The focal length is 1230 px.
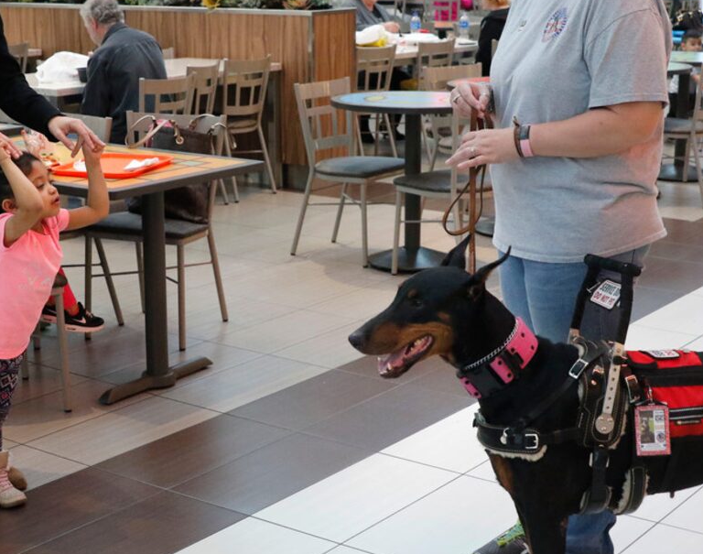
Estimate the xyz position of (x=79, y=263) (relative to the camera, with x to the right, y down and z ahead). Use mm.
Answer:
(-1273, -64, 5736)

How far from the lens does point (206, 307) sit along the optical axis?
17.8ft

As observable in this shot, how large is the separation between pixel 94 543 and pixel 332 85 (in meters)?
3.69

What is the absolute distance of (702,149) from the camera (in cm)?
954

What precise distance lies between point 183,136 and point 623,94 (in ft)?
8.87

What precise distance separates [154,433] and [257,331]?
1.15 m

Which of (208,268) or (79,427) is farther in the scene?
(208,268)

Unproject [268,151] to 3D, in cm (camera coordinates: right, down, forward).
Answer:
(-56, -84, 824)

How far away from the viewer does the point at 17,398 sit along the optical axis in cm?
430

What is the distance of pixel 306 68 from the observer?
312 inches

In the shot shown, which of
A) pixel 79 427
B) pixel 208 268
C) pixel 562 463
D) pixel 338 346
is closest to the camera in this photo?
pixel 562 463

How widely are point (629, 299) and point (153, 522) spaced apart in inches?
59.7

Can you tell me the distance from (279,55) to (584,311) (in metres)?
5.77

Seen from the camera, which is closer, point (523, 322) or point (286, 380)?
point (523, 322)

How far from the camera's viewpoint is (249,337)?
16.4 ft

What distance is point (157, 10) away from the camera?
8611 mm

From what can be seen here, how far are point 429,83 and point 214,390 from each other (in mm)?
3132

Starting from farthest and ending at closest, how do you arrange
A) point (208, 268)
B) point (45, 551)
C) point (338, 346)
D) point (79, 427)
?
point (208, 268) > point (338, 346) > point (79, 427) > point (45, 551)

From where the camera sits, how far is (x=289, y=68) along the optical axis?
26.2 ft

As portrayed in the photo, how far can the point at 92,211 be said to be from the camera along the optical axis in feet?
11.3

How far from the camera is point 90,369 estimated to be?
4610mm

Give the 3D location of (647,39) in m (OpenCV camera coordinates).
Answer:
(0.57, -0.46, 2.37)

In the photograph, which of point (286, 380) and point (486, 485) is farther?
point (286, 380)
